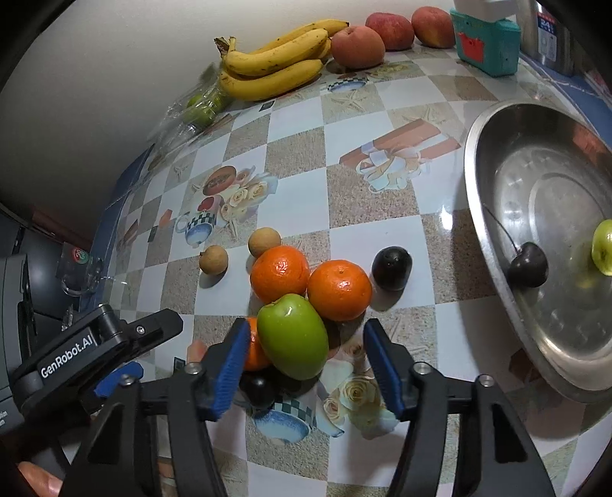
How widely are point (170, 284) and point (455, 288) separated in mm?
267

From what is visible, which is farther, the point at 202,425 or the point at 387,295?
the point at 387,295

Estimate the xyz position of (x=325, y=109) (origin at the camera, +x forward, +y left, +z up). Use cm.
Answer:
(21.9, -2.3, 17.0)

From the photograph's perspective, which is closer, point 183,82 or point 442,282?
point 442,282

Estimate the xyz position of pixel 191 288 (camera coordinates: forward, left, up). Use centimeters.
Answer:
(21.5, 11.4, -2.5)

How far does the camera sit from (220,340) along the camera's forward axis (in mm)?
181

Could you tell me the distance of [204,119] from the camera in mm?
318

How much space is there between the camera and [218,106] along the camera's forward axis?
0.319 metres

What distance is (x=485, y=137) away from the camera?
0.362 ft

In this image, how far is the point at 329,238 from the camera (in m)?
0.169

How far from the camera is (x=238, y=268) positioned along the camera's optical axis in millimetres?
196

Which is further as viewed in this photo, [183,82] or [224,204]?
[183,82]

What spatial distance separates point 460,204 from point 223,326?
20.6 cm

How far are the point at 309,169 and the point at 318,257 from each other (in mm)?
85

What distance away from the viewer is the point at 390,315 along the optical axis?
0.442 feet

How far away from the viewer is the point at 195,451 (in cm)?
4.0

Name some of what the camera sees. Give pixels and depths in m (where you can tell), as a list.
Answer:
- cherry (530, 265)
- teal box (484, 42)
- steel bowl (492, 182): 0.118 m
- green fruit (602, 246)

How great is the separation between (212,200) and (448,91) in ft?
0.958
